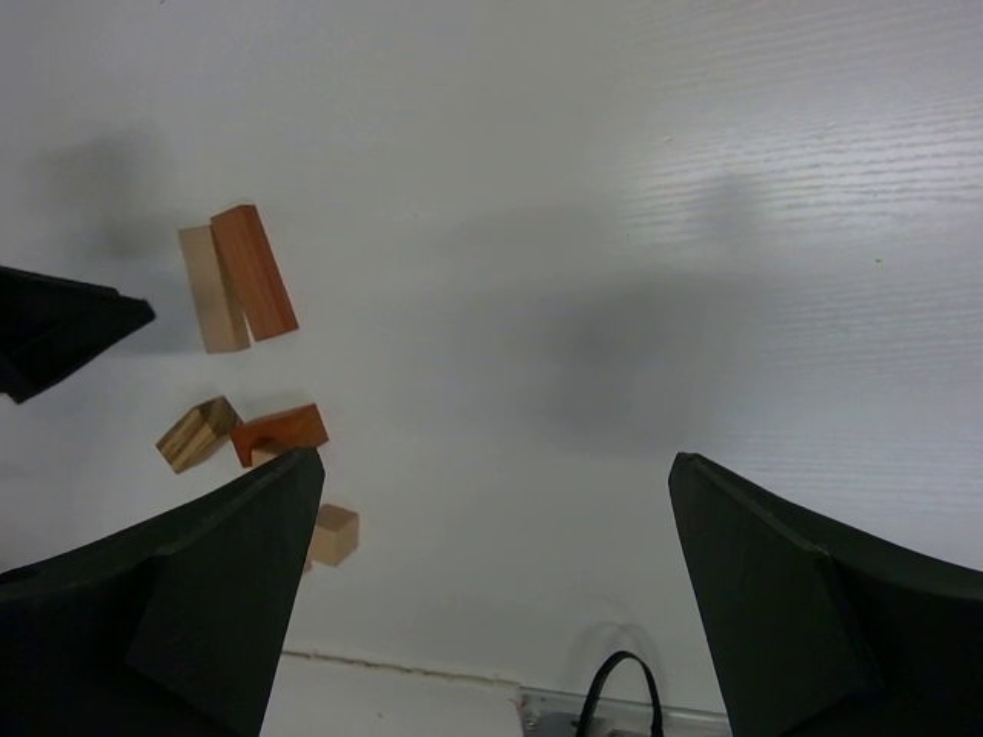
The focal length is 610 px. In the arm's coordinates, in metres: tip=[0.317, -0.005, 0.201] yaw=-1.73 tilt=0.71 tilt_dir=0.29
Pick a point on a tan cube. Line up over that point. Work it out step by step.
Tan cube: at (335, 530)
Spot straight below the gripper: (627, 331)
Error right in the picture ≈ -0.194 m
Error up in the picture ≈ -0.149 m
Picture right, in the arm's axes = (cos(yaw), sin(yaw)) = (cos(-1.73), sin(-1.73)) = (-0.159, -0.987)
Picture up, in the arm's axes = (-sin(yaw), cos(yaw)) = (0.987, -0.159)
Move = error right × picture right + error up × picture up = -0.194 × (-0.159, -0.987) + (-0.149) × (0.987, -0.159) = (-0.116, 0.215) m
Goal = tip + move = (0.317, -0.005) + (-0.116, 0.215) = (0.201, 0.210) m
Distance to move = √((-0.116)² + 0.215²) = 0.244 m
Lined up already (within 0.02 m)? 0.244 ≥ 0.02, so no
